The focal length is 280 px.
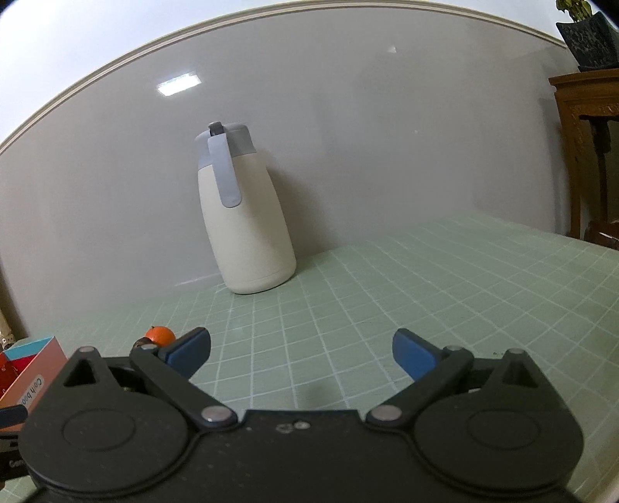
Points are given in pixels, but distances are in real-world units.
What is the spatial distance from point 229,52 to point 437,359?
60.4 cm

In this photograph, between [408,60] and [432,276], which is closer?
[432,276]

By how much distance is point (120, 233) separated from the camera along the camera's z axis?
50.9 cm

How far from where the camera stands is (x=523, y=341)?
0.17 meters

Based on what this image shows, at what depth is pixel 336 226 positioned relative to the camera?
55.3 cm

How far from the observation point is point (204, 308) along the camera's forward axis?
0.43 metres

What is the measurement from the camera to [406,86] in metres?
0.49

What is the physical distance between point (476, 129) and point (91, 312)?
100.3cm

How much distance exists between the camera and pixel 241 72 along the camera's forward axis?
0.46 metres

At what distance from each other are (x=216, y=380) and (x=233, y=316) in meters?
0.14

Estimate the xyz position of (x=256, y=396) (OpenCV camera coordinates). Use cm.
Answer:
(-3.8, 11.0, 21.7)

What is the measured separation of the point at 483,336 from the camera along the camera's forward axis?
0.660 feet

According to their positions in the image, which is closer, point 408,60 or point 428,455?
point 428,455

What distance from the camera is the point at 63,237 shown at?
0.49 metres

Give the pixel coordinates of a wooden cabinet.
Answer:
[570, 143]

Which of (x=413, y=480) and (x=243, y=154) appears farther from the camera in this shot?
(x=243, y=154)

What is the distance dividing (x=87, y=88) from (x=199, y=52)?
27.6 centimetres

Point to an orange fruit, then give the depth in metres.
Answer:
(159,334), 0.300 metres

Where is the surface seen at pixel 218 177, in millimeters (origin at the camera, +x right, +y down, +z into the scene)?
(-108, -109, 345)
